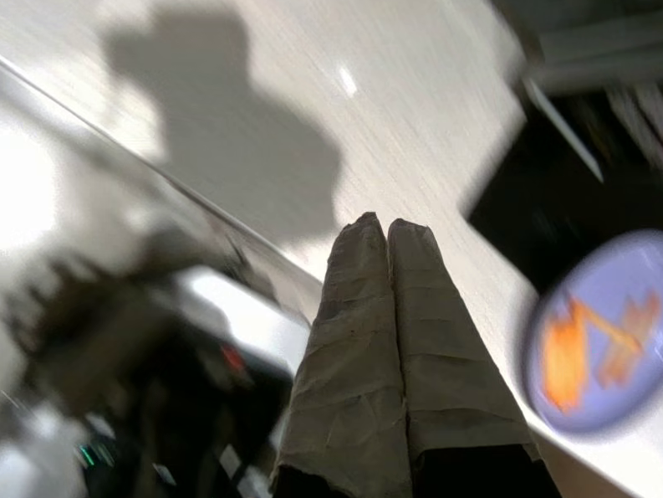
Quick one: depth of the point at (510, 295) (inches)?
17.5 inches.
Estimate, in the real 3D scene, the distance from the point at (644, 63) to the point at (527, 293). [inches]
8.2 inches.
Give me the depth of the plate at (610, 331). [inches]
19.8 inches.
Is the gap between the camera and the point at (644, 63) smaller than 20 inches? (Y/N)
Y.
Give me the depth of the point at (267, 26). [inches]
12.6 inches.
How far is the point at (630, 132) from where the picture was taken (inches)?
13.9 inches.
